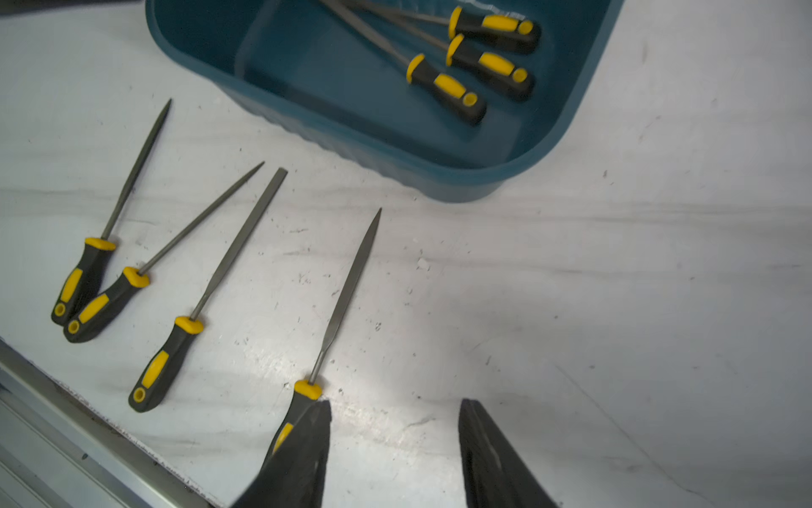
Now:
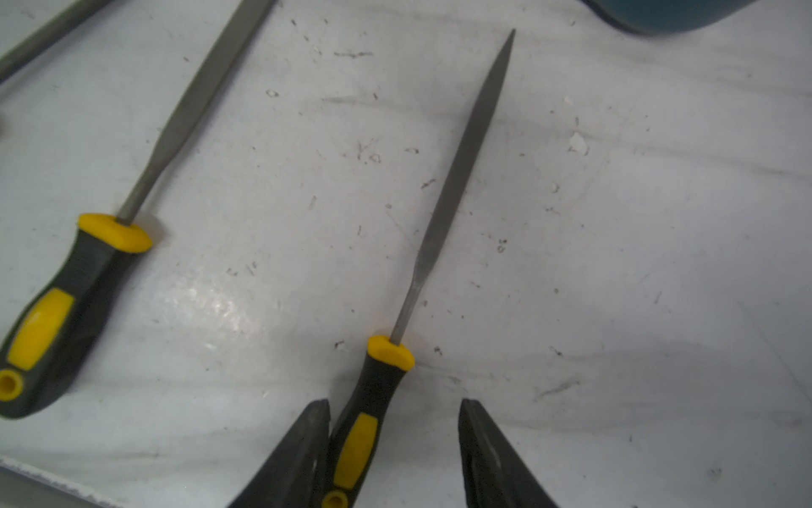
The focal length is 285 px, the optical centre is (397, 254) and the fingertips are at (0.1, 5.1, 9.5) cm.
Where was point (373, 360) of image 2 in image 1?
[299, 395]
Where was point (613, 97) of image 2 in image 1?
[443, 235]
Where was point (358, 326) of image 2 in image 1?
[296, 374]
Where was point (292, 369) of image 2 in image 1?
[261, 398]
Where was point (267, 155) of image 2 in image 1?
[257, 283]
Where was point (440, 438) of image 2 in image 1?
[342, 450]
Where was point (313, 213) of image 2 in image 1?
[276, 311]
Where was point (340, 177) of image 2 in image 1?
[290, 292]
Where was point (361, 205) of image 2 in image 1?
[300, 306]
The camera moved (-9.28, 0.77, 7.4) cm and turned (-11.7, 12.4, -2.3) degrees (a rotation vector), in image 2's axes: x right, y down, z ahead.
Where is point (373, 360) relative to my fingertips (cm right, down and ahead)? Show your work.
Match in image 1: (299, 395)
Lens distortion: small
Without the rotation = (299, 395) rotated by (11.7, -12.4, 2.3) degrees = (230, 333)
Shift in x = 230 - 373 = -143 px
Pixels from centre = 230 - 397 = -167 px
Depth = (focal length * move right - pixels from centre * move ahead) / shift = (285 * (-9.28) - (-167) * 7.4) / (-143) = (-2644.8 - (-1235.8)) / (-143) = -1409 / (-143) = 9.9 cm
Right of the camera ≈ -0.8 cm
Down from the camera ≈ 3.4 cm
Offset = (right, down, depth) - fingertips = (-0.8, 3.4, 9.9) - (0.1, 5.1, 9.5) = (-0.9, -1.7, 0.4) cm
Between the fingers? maybe
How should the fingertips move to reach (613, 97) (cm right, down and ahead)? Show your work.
Match in image 1: (443, 235)
Lens distortion: small
Without the rotation = (443, 235) rotated by (11.7, -12.4, 2.3) degrees = (383, 176)
Shift in x = 383 - 613 = -230 px
Pixels from centre = 383 - 397 = -14 px
Depth = (focal length * move right - pixels from centre * move ahead) / shift = (285 * (-9.28) - (-14) * 7.4) / (-230) = (-2644.8 - (-103.6)) / (-230) = -2541.2 / (-230) = 11.0 cm
Right of the camera ≈ 8.4 cm
Down from the camera ≈ -5.7 cm
Offset = (right, down, depth) - fingertips = (8.4, -5.7, 11.0) - (0.1, 5.1, 9.5) = (8.3, -10.8, 1.5) cm
Between the fingers? no
